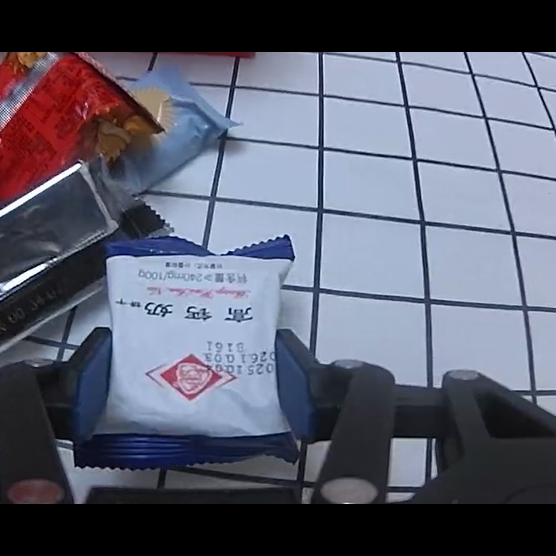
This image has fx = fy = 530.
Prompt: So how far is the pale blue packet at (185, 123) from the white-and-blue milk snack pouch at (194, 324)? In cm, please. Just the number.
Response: 13

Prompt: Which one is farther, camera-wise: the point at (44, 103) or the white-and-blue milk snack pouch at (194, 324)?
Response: point at (44, 103)

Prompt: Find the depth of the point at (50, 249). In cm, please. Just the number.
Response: 18

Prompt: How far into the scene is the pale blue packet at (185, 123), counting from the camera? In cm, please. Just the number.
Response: 23

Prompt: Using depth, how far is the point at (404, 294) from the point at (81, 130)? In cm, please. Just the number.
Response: 15

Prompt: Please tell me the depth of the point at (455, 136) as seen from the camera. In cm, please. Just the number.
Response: 27

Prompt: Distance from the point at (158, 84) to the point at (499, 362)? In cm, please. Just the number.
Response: 20

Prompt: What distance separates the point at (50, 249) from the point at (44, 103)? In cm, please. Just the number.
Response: 7

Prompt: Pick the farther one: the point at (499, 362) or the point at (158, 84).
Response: point at (158, 84)

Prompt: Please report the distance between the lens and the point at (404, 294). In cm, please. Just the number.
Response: 22

